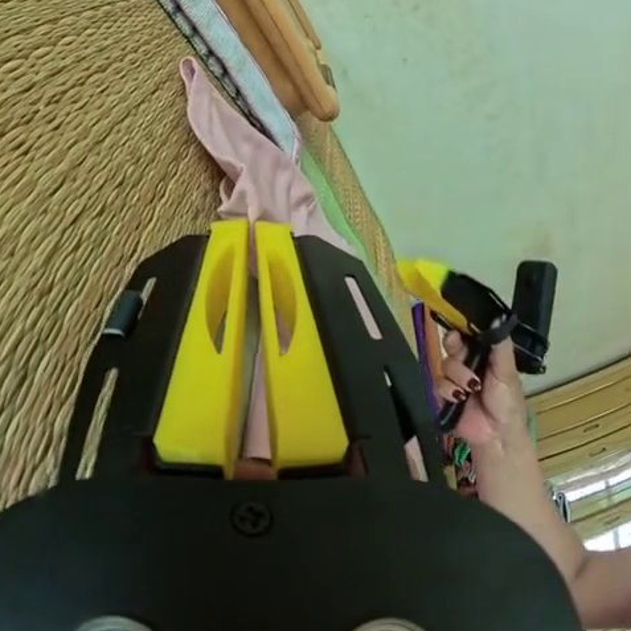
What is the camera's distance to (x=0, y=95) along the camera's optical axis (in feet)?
0.370

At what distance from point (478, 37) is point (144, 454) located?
1128mm

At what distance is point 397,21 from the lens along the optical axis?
2.418ft

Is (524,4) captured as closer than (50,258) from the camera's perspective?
No

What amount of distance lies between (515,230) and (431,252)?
34.3 cm

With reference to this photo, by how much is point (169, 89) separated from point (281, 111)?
0.231 meters

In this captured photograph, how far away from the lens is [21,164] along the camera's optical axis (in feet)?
0.415

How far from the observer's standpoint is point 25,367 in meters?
0.122

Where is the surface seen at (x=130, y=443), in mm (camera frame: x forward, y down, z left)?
(63, 26, 33)

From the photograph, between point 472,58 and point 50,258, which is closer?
point 50,258

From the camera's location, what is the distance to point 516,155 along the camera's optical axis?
105.9cm

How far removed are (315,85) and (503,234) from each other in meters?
1.121

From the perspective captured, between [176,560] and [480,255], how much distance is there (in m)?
1.558

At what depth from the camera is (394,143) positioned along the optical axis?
3.383 ft

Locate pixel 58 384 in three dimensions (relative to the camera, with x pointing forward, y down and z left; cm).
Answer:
(13.5, 3.5, 10.8)

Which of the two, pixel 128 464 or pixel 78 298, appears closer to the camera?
pixel 128 464

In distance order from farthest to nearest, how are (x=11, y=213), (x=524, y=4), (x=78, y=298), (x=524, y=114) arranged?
(x=524, y=114) → (x=524, y=4) → (x=78, y=298) → (x=11, y=213)

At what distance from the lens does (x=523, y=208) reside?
1.233 m

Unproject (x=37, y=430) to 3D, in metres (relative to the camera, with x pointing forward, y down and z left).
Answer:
(0.121, 0.053, 0.108)

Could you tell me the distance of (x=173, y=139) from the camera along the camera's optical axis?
0.258m

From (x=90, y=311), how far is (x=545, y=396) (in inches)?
113.46

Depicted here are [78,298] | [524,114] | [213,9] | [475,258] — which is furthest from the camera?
[475,258]

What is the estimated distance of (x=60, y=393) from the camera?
135mm
